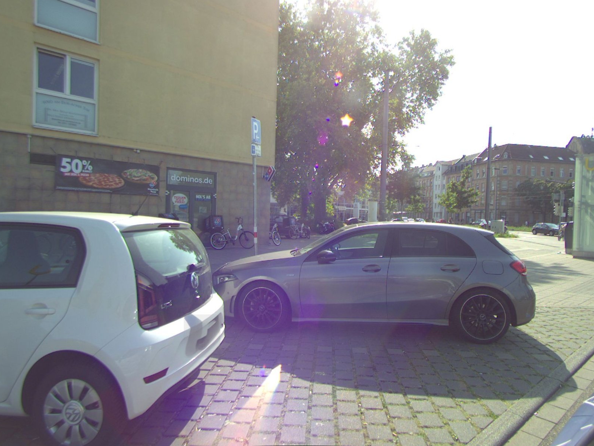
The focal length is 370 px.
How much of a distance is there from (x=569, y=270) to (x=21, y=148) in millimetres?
16146

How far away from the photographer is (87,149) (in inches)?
443

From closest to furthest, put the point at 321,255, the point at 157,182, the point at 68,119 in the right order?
the point at 321,255 < the point at 68,119 < the point at 157,182

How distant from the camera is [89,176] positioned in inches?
445

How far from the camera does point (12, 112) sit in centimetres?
997

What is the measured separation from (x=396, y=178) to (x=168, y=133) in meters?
17.3

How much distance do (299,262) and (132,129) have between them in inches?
378

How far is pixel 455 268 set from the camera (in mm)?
4488

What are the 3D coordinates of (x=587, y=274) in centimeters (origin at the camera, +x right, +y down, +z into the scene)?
(801, 138, 1011)

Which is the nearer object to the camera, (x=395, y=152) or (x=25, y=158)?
(x=25, y=158)

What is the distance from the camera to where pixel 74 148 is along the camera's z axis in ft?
36.3

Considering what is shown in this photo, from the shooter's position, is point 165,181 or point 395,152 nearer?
point 165,181

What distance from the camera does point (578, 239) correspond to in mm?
15334

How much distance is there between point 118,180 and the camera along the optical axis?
11848 millimetres

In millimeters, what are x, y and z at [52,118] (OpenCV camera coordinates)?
(-7105, -2910, 10752)

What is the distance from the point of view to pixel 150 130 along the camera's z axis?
40.5 feet

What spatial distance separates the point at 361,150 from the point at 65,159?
63.5ft

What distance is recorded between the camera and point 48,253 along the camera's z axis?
2470 mm

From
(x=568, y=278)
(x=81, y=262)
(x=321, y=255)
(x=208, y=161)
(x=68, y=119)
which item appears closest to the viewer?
(x=81, y=262)

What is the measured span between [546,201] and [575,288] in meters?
83.8

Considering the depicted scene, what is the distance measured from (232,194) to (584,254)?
48.3 ft

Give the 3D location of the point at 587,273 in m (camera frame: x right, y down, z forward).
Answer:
(8.24, 1.37, 10.42)

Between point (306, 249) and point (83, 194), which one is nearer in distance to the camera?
point (306, 249)
